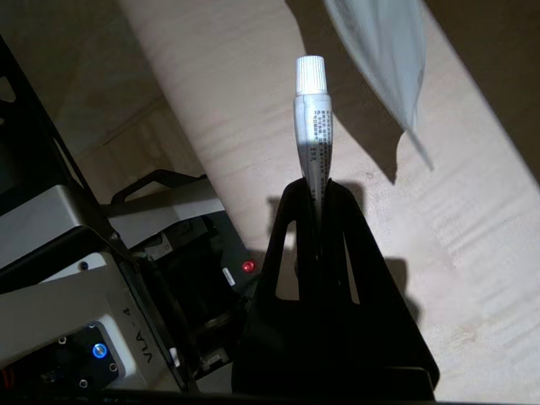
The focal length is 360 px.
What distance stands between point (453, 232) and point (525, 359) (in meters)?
0.10

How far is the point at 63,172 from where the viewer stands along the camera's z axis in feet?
1.33

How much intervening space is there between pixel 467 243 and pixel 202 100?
22.4 centimetres

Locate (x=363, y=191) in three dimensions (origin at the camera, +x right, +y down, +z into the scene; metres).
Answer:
(0.068, -0.008, 0.261)

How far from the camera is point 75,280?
13.28 inches

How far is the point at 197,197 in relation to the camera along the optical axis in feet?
2.69

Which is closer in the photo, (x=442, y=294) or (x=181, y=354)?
(x=442, y=294)

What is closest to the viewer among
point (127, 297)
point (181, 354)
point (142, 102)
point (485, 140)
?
point (485, 140)

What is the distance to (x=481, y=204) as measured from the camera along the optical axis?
248mm

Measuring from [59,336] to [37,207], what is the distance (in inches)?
6.88

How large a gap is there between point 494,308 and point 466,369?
47 millimetres

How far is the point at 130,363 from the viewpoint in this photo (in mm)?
348

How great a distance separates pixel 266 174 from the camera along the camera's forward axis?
27.3 centimetres

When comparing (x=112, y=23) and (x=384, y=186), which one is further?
(x=112, y=23)

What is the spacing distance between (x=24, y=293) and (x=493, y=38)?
0.39m

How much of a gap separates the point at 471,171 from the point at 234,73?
190 millimetres

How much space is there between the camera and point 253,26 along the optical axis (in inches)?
10.98

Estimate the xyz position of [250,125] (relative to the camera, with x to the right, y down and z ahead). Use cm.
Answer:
(-1.5, -5.9, 27.7)

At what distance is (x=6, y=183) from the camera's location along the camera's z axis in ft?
1.36

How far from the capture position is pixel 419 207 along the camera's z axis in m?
0.26

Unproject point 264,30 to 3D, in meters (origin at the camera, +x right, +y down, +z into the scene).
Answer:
(-0.004, -0.132, 0.278)

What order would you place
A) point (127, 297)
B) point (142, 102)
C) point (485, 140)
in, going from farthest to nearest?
1. point (142, 102)
2. point (127, 297)
3. point (485, 140)

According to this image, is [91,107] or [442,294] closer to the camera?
[442,294]
